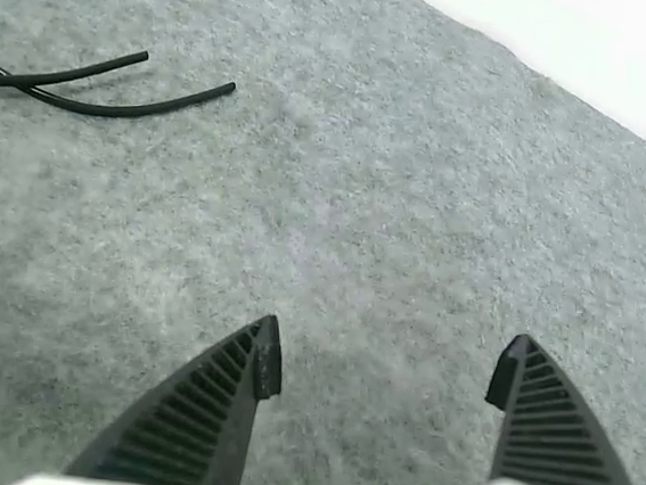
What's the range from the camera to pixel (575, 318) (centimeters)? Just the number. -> 25.8
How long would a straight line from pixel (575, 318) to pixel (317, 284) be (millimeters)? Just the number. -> 136
